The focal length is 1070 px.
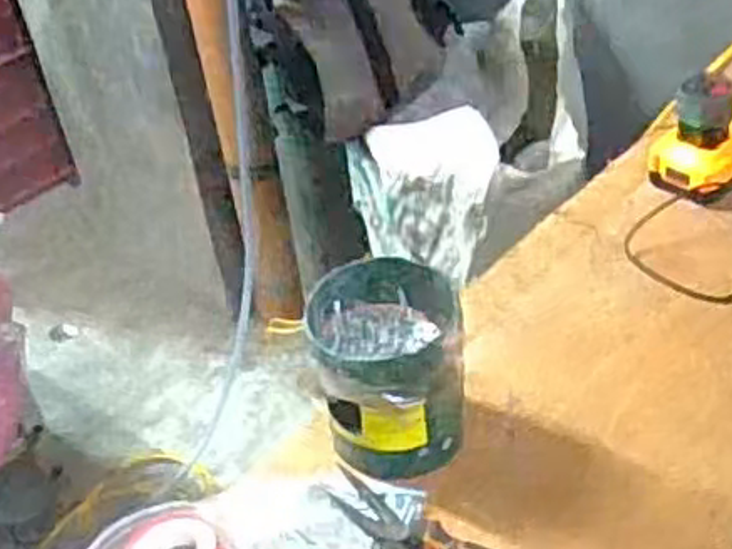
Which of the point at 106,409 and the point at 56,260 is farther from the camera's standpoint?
the point at 56,260

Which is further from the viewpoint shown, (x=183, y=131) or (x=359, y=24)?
(x=183, y=131)

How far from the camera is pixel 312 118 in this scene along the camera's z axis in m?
1.422

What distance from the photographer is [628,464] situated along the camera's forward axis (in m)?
0.786

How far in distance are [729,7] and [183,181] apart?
1139 millimetres

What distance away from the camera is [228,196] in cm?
201.3

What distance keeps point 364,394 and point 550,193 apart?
0.515 metres

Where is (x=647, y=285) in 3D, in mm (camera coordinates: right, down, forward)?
(247, 10, 937)

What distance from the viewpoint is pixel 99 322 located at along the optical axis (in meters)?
2.226

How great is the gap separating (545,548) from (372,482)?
13.6cm

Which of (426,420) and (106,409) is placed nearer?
(426,420)

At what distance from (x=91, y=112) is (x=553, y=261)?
137.8 centimetres

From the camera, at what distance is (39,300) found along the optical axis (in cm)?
231.3

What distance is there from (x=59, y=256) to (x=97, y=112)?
1.349ft

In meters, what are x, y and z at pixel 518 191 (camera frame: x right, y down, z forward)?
(0.169, -0.091, 1.190)

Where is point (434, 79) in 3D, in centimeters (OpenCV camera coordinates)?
(9.2, -25.9, 145.5)

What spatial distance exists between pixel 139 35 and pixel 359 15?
0.700 meters

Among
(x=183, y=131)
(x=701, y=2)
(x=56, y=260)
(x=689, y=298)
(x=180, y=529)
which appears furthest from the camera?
(x=56, y=260)

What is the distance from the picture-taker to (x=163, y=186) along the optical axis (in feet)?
6.923

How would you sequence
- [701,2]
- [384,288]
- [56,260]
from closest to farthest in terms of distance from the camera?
[384,288]
[701,2]
[56,260]

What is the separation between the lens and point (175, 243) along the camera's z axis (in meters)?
2.189

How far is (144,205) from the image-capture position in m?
2.205

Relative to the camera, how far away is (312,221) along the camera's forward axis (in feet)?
5.282
